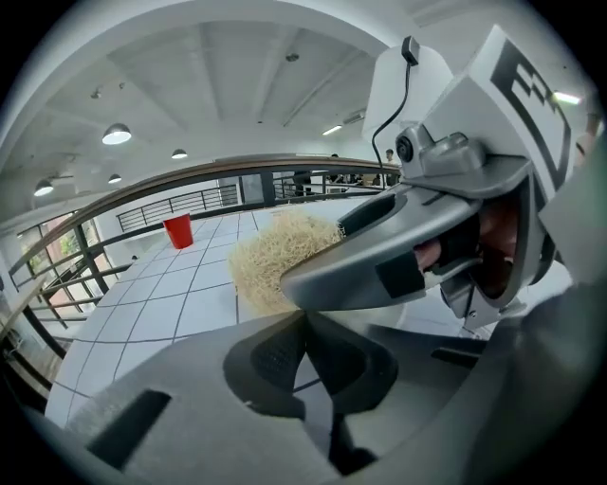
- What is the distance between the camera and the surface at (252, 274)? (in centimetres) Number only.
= 10.7
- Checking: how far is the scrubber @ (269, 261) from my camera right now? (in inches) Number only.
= 4.1
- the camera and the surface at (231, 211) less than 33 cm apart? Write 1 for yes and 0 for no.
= 0
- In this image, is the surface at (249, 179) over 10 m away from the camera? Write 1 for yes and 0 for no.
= 0
